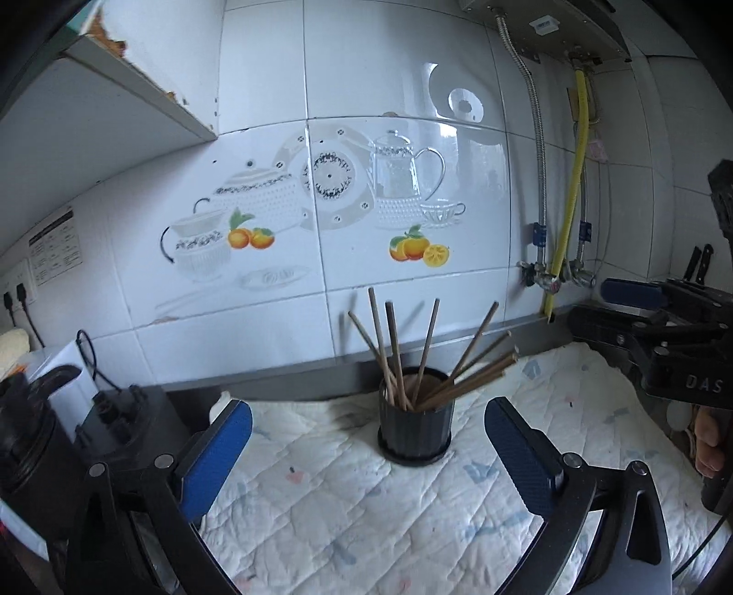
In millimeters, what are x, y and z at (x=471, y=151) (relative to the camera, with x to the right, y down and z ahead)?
(168, -267, 374)

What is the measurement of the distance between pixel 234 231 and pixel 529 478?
39.7 cm

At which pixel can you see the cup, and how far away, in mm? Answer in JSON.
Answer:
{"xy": [416, 428], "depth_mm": 339}

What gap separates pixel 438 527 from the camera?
0.878 feet

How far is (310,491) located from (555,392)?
469 mm

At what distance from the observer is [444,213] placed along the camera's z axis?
0.405 m

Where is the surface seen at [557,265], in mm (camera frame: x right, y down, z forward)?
(391, -108, 477)

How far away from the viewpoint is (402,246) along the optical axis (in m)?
0.409

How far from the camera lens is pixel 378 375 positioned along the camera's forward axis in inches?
17.76

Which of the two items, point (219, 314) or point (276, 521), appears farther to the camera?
point (219, 314)

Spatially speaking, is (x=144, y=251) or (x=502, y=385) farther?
(x=502, y=385)

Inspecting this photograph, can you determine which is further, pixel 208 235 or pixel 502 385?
pixel 502 385

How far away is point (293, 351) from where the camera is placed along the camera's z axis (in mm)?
431

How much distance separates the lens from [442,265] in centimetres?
43.7

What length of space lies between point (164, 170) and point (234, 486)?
0.466 meters

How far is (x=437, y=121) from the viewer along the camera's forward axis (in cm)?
34.4

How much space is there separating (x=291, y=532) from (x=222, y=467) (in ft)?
0.953

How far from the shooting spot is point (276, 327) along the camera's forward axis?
410 mm
